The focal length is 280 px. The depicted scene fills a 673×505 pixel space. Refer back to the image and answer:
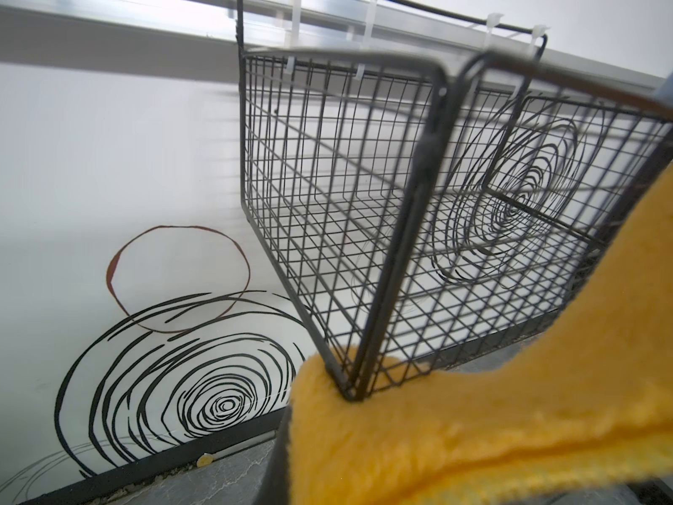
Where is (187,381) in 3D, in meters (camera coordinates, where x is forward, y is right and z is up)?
(0.307, -0.173, -0.140)

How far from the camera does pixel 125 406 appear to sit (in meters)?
0.280

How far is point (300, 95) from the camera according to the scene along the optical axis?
0.627 ft

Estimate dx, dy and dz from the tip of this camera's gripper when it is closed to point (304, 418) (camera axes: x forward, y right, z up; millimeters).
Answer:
(-13, 0, 6)

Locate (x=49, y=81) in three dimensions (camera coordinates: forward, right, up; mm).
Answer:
(144, -162, 91)

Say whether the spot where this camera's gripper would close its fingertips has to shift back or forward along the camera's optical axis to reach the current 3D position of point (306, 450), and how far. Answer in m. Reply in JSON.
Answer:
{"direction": "back", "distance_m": 0.024}

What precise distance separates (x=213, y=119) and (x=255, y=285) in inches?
6.23

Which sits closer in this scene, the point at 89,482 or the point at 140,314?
the point at 140,314

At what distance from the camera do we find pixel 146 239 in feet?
0.706

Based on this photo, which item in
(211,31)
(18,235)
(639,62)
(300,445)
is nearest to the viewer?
(300,445)

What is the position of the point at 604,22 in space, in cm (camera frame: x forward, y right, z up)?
(32.2, 27.2, 22.1)

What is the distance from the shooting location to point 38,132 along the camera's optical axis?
0.151 m

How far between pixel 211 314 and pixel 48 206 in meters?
0.157

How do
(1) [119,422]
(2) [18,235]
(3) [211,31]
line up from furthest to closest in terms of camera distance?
(1) [119,422]
(2) [18,235]
(3) [211,31]

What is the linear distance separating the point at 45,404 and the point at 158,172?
240 millimetres

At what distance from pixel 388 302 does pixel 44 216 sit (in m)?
0.238

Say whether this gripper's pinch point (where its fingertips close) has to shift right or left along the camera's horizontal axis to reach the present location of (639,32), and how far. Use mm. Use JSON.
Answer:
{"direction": "right", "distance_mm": 348}

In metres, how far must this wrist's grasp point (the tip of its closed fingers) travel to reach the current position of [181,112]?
0.192

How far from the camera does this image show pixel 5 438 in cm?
23.0

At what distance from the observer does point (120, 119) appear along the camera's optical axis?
0.168 m

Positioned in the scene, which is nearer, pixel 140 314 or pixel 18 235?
pixel 18 235

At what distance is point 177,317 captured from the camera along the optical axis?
0.871 ft

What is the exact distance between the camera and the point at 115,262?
212mm

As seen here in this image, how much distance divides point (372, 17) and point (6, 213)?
26.0cm

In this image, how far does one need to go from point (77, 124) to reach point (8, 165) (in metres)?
0.047

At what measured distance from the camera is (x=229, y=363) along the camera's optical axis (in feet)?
1.074

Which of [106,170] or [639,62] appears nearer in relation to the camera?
[106,170]
